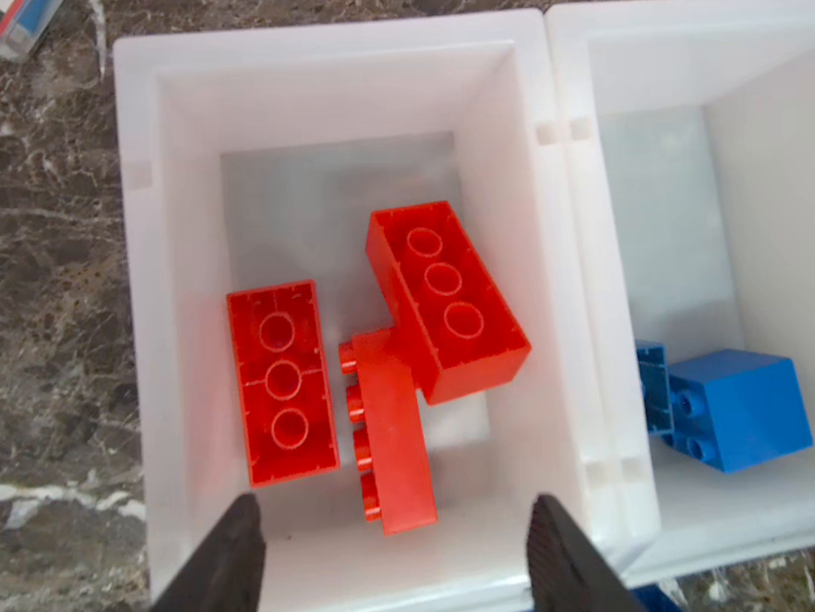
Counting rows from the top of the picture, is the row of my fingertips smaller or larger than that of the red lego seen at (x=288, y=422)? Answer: larger
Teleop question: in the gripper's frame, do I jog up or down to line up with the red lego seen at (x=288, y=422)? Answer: down
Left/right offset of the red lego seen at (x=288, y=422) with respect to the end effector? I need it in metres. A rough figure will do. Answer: left by 0.04
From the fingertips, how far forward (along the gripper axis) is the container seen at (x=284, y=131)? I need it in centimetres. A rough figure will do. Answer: 13
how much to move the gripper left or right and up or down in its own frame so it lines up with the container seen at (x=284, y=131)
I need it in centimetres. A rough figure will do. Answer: left by 4, then up by 3
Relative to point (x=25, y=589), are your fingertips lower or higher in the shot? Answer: higher
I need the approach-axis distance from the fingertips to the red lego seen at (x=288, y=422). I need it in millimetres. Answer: 74
